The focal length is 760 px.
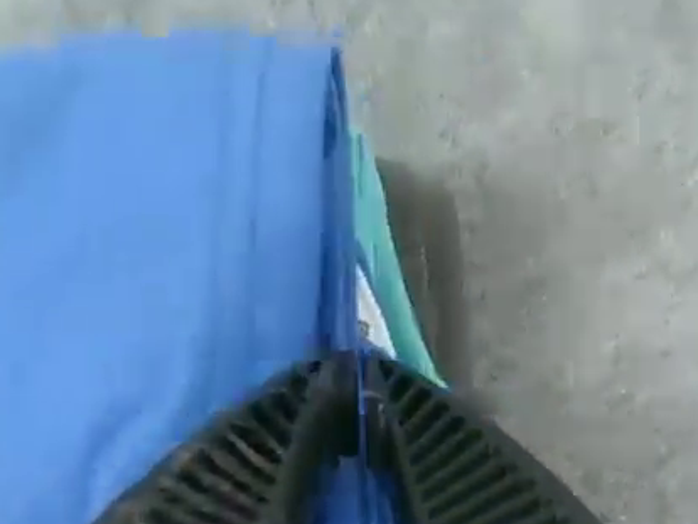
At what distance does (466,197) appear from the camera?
19.5 cm

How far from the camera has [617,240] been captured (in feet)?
0.639

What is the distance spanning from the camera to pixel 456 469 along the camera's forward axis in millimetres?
103

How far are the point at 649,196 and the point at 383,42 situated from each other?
7.9 centimetres

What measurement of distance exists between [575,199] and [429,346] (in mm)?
54

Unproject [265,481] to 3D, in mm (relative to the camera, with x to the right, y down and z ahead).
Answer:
(-11, 29, 102)

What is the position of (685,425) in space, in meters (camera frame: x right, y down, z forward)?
(0.087, 0.042, 0.194)

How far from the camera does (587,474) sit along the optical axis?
0.636 ft

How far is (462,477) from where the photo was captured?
0.101 m

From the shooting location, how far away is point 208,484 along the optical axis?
0.325ft

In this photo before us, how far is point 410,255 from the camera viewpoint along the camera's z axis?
19.5cm

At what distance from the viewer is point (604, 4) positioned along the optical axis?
0.196 metres

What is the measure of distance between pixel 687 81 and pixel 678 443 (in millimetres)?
94

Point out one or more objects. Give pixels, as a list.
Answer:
- blue shirt (91, 246)
- teal shirt (386, 280)
